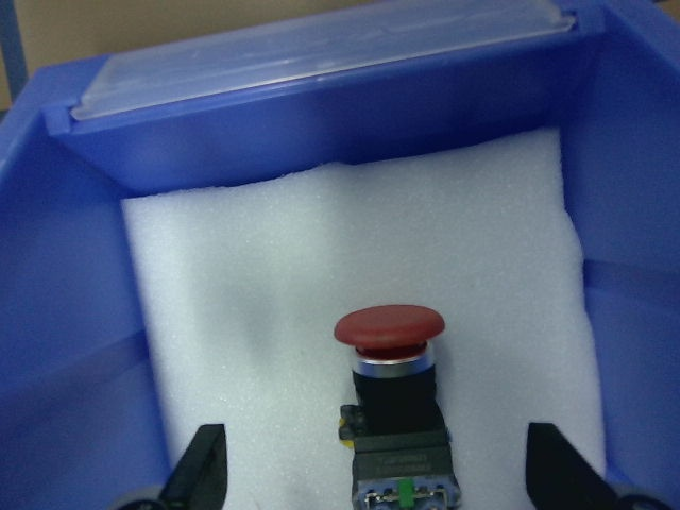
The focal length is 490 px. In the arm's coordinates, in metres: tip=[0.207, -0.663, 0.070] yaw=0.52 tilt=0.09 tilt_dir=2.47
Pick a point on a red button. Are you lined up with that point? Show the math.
Red button: at (390, 398)
Going straight down, the gripper lands at: (380, 427)
Offset right in the picture ≈ 0.003 m
Offset up in the picture ≈ 0.010 m
Picture right, in the arm's axes = (cos(yaw), sin(yaw)) = (cos(0.52), sin(0.52)) = (0.868, 0.497)
Picture up, in the arm's axes = (-sin(yaw), cos(yaw)) = (-0.497, 0.868)
Move = offset right × picture right + offset up × picture up = 0.003 × (0.868, 0.497) + 0.010 × (-0.497, 0.868) = (-0.002, 0.010) m
New position = tip + move = (0.207, -0.663) + (-0.002, 0.010) = (0.205, -0.653) m
Distance to move = √((-0.002)² + 0.010²) = 0.010 m
Lined up (within 0.02 m)? 0.010 < 0.02, so yes
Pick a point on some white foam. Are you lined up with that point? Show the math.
White foam: at (267, 276)
Going straight down, the gripper lands at: (380, 427)
Offset right in the picture ≈ -0.043 m
Offset up in the picture ≈ 0.050 m
Picture right, in the arm's axes = (cos(yaw), sin(yaw)) = (cos(0.52), sin(0.52)) = (0.868, 0.497)
Picture up, in the arm's axes = (-sin(yaw), cos(yaw)) = (-0.497, 0.868)
Move = offset right × picture right + offset up × picture up = -0.043 × (0.868, 0.497) + 0.050 × (-0.497, 0.868) = (-0.062, 0.022) m
New position = tip + move = (0.207, -0.663) + (-0.062, 0.022) = (0.145, -0.641) m
Distance to move = √((-0.062)² + 0.022²) = 0.066 m
Lined up (within 0.02 m)? 0.066 ≥ 0.02, so no
